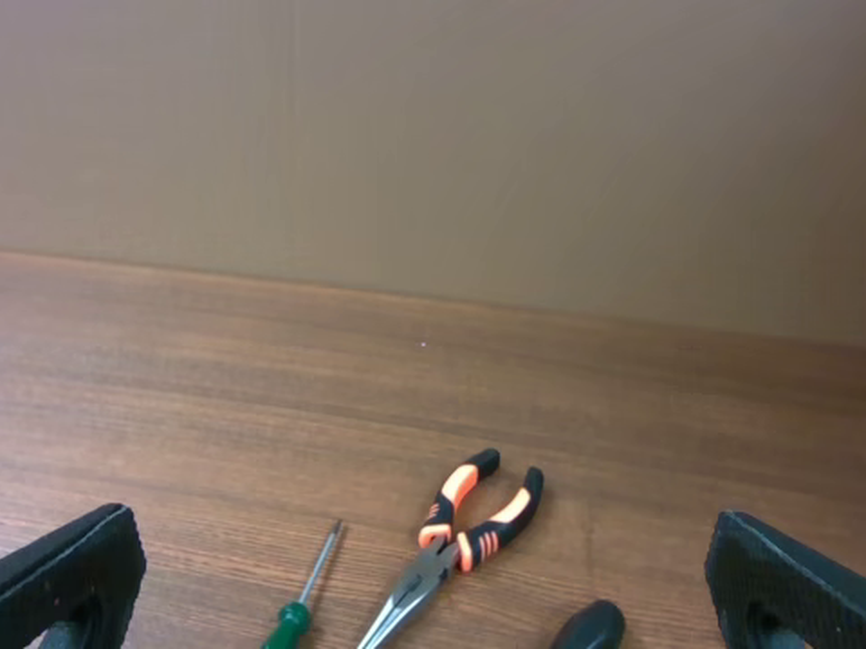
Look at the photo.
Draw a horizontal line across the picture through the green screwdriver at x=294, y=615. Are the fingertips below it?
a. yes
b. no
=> b.
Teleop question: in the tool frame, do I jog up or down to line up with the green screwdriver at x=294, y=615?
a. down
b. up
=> a.
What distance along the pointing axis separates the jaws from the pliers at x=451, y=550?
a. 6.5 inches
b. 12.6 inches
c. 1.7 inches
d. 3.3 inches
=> a.
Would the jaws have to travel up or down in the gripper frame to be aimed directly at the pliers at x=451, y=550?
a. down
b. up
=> a.
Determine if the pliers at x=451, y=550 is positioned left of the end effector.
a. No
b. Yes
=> a.
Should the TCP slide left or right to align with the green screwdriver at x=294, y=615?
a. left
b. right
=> a.
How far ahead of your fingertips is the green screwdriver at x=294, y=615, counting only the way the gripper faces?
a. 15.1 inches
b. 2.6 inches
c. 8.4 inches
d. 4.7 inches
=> d.
